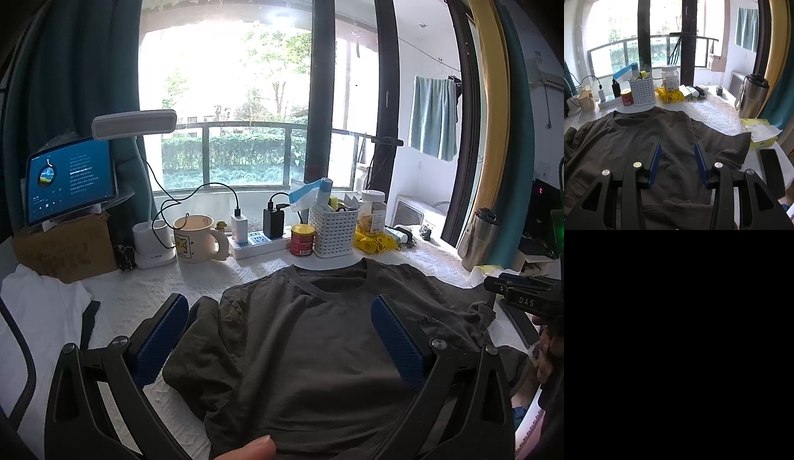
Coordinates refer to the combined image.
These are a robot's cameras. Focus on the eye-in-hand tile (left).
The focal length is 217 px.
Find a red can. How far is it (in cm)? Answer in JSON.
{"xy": [302, 240], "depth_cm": 49.1}
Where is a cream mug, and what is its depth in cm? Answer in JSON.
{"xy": [196, 239], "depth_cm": 43.5}
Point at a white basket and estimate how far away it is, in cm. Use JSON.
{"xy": [333, 230], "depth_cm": 47.8}
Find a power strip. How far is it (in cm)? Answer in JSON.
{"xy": [257, 243], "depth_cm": 50.7}
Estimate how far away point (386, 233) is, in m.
0.582
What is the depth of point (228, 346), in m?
0.249
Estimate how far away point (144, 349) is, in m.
0.060
